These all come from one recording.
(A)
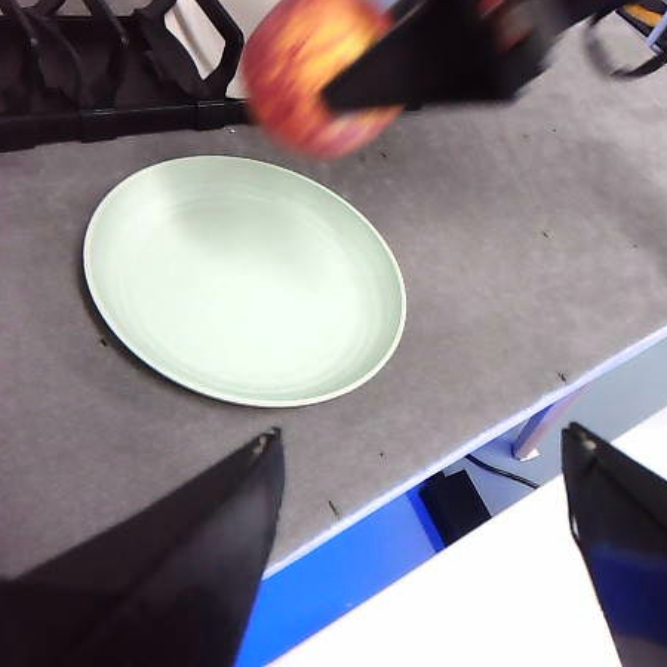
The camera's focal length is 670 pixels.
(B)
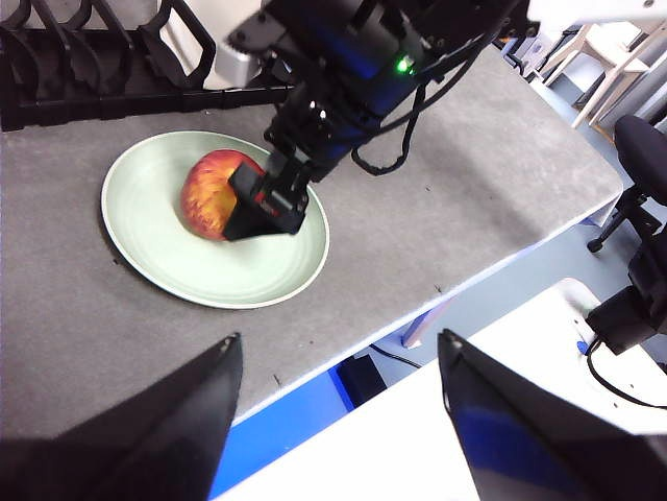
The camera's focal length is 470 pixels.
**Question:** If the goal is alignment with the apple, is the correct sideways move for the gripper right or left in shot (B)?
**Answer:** left

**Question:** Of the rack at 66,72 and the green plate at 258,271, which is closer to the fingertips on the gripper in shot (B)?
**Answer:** the green plate

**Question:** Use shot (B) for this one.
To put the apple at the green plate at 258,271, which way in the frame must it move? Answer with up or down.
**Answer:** down

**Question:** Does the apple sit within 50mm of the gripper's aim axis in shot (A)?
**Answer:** no

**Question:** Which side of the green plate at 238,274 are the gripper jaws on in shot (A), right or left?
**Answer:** right

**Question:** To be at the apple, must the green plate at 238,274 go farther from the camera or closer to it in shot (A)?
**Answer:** closer

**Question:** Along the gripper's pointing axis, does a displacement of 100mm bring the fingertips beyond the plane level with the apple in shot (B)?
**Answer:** no

